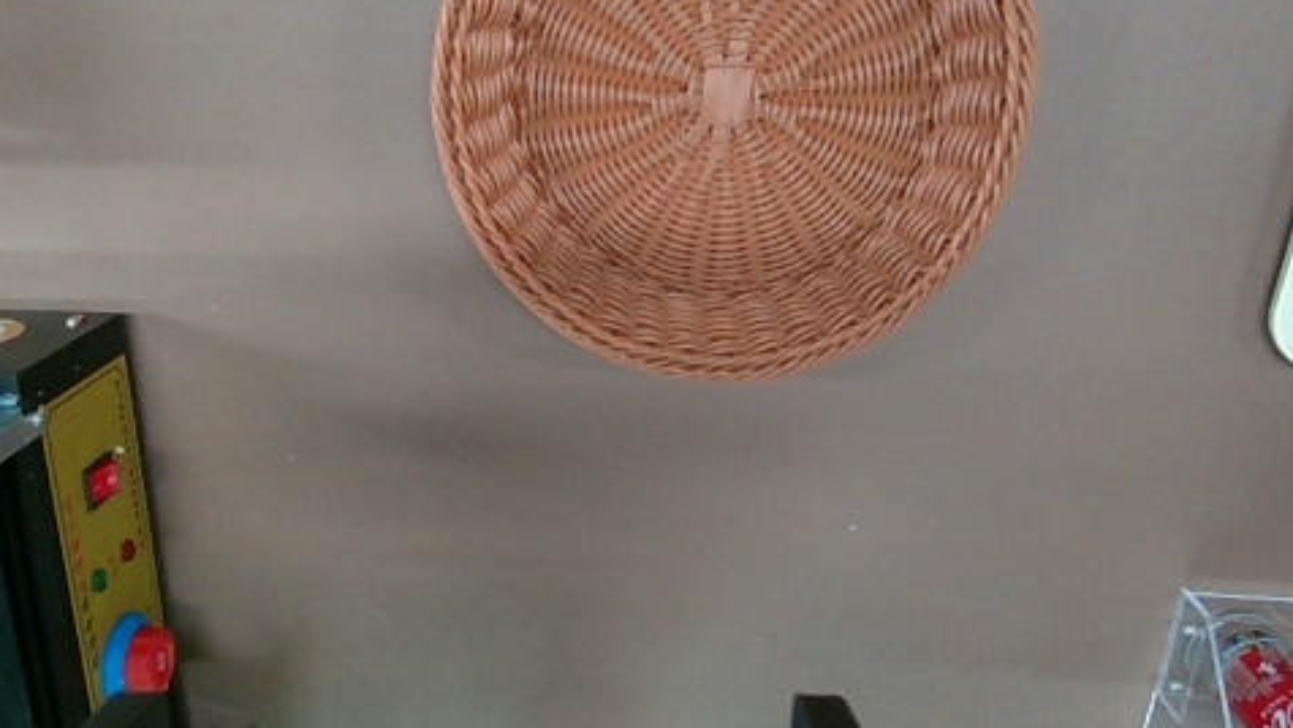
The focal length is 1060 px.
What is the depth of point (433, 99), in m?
0.526
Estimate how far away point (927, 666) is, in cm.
67.2
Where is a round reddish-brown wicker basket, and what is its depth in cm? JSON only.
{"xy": [737, 47], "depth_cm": 55.0}
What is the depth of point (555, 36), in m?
0.553
